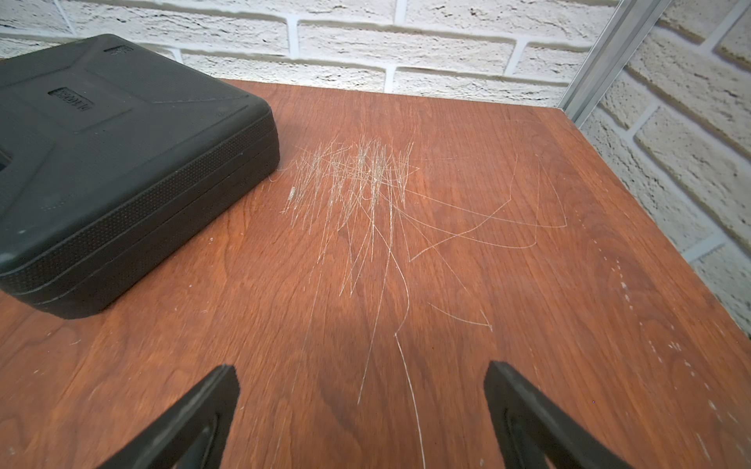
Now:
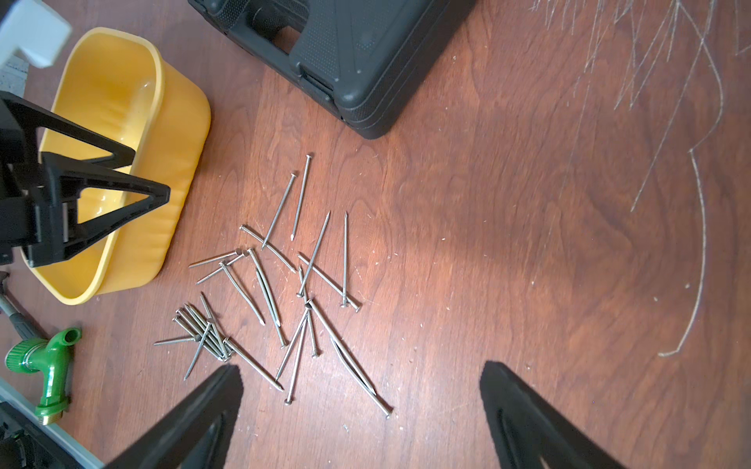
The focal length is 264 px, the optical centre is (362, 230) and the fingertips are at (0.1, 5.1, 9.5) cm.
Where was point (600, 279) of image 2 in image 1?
out of view
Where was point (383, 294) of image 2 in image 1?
out of view
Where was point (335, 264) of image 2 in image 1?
out of view
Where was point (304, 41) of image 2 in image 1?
out of view
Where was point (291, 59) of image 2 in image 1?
out of view
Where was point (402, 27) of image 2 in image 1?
[109, 199]
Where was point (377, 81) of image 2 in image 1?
[52, 246]
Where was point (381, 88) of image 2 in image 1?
[64, 255]
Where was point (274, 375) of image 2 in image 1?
out of view
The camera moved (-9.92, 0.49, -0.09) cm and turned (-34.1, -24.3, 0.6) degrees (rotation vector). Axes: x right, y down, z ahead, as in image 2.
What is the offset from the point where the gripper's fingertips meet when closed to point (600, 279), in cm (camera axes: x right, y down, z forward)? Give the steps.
In image 1: out of view, so can't triangulate
Estimated depth: about 16.5 cm
Right of the camera: about 15.0 cm
Down from the camera: about 2.9 cm
From the fingertips = (right, down, depth) - fingertips = (15.0, 2.9, 16.5) - (0.1, 5.1, 9.5) = (14.9, -2.2, 7.0) cm
Would the fingertips close on that exact spot? no
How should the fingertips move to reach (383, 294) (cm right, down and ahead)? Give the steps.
In image 1: out of view, so can't triangulate
Estimated depth: about 21.0 cm
Right of the camera: about 1.7 cm
Down from the camera: about 4.8 cm
From the fingertips = (right, down, depth) - fingertips = (1.7, 4.8, 21.0) - (0.1, 5.1, 9.5) = (1.6, -0.3, 11.5) cm
Would the fingertips close on that exact spot? no
